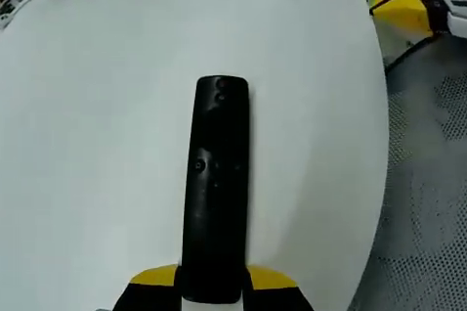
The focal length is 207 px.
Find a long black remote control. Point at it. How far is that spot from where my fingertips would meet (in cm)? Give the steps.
Where the fingertips would meet: pixel (211, 241), depth ≈ 12.4 cm
Long black remote control: pixel (217, 188), depth ≈ 11.7 cm
Ahead = object depth − fingertip depth = 11.7 − 12.4 = -0.7 cm
Right of the fingertips ≈ 0.4 cm
Down from the fingertips ≈ -3.5 cm
Total distance = √(ahead² + right² + down²) = √((-0.7)² + 0.4² + (-3.5)²) = 3.6 cm
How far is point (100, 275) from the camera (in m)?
0.12
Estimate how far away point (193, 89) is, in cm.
15.6
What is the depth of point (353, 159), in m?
0.14
